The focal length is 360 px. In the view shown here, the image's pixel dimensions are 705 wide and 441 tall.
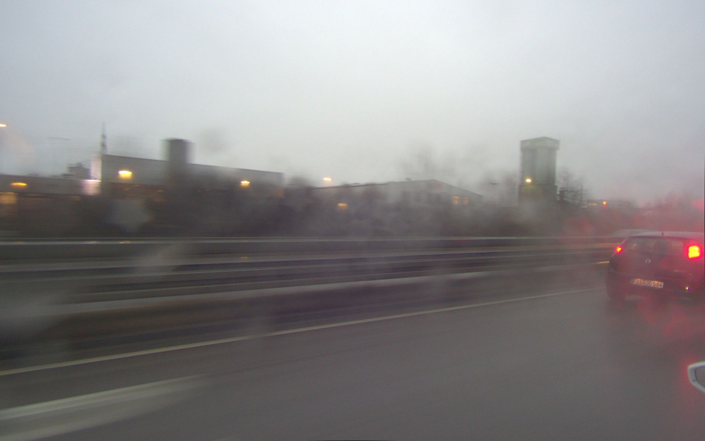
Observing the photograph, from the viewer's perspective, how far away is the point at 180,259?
5.52 meters

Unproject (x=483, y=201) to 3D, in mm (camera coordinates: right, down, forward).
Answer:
(11631, -1860, 32669)

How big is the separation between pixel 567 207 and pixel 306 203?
3591cm

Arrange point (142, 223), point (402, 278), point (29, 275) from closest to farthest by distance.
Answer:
point (29, 275)
point (402, 278)
point (142, 223)

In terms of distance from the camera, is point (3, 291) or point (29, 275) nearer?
point (3, 291)

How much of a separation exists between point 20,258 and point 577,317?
8226 mm

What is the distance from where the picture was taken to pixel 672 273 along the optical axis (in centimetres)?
551

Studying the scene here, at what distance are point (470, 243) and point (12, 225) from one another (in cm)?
1822

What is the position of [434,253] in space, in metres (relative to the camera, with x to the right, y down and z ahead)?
(1.80, 0.67, 8.24)

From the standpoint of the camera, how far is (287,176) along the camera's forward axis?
85.1ft

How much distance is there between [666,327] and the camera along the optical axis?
544 cm

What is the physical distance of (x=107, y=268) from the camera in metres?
5.29

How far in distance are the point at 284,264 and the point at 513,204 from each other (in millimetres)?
28962

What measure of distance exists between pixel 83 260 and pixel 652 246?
27.6 feet

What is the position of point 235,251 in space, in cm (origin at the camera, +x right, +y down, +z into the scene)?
(-190, 43, 575)

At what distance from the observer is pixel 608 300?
5920mm

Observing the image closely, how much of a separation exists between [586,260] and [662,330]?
1.38 meters

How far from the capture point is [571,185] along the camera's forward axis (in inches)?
1701

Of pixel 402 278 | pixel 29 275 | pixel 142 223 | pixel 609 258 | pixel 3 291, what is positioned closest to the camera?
pixel 3 291

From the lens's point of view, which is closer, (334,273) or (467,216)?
(334,273)

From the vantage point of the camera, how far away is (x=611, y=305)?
592 cm

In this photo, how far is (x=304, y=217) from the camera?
861 inches

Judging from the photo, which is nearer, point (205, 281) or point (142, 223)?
point (205, 281)
